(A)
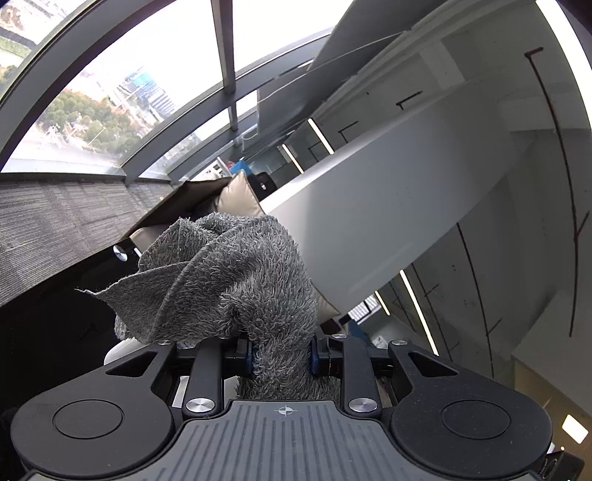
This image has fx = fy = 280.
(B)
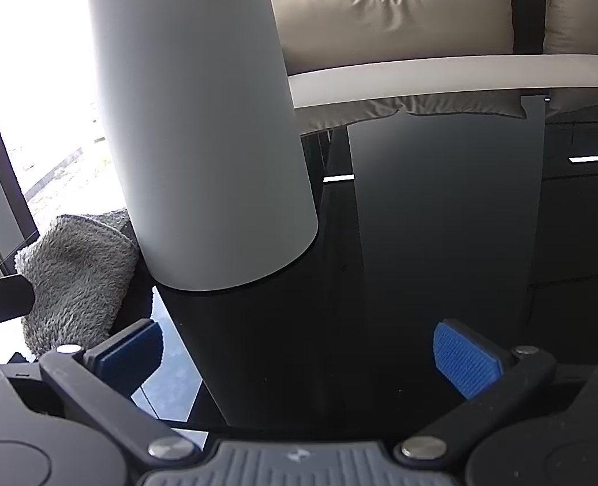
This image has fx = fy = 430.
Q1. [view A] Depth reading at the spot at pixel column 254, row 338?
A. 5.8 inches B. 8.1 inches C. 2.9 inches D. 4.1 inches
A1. D

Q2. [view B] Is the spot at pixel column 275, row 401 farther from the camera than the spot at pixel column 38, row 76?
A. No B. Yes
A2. A

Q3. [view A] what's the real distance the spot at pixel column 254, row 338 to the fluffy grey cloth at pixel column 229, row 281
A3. 1.0 inches

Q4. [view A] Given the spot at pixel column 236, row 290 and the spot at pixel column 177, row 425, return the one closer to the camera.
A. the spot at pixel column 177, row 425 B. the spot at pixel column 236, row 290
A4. A

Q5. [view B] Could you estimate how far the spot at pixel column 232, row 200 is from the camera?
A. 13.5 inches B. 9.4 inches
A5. A

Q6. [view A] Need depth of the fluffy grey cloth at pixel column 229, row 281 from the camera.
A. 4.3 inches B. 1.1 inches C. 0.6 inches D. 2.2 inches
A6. A

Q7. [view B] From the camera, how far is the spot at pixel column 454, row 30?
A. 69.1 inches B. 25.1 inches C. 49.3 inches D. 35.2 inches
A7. C

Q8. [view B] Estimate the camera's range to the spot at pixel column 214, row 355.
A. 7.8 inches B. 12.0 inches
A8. B

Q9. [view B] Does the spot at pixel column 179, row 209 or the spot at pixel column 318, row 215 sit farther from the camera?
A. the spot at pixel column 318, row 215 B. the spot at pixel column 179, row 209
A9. A

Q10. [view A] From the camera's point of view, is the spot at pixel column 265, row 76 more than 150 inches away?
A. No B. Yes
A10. A

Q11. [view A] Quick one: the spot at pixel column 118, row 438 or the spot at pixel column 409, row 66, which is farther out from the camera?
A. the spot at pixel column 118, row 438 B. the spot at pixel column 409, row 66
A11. B

